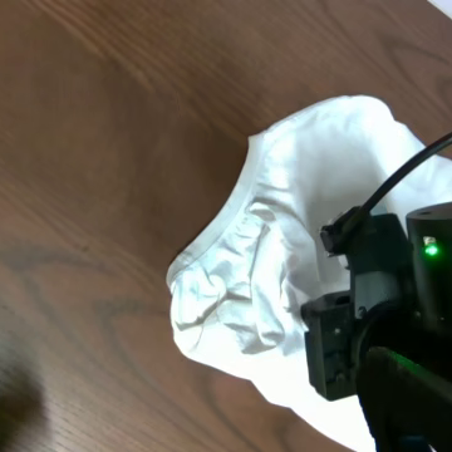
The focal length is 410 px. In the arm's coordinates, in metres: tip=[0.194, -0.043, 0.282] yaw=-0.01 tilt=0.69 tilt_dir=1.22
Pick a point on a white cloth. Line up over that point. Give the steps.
White cloth: at (252, 269)
Going straight down, the gripper lands at: (93, 319)
Gap right in the image: about 0.151 m
Gap up in the image: about 0.049 m
Image right, in the arm's axes = (cos(yaw), sin(yaw)) = (cos(-0.01), sin(-0.01)) = (1.000, -0.010)
Image up, in the arm's axes = (-sin(yaw), cos(yaw)) = (0.010, 1.000)
Move = gap right * image right + gap up * image up = 0.151 * (1.000, -0.010) + 0.049 * (0.010, 1.000) = (0.151, 0.047) m
Goal = tip + move = (0.194, -0.043) + (0.151, 0.047) = (0.345, 0.004) m
Length of the move = sqrt(0.151^2 + 0.047^2) = 0.158 m
Lined up to begin with (within 0.02 m)? 0.158 >= 0.02, so no
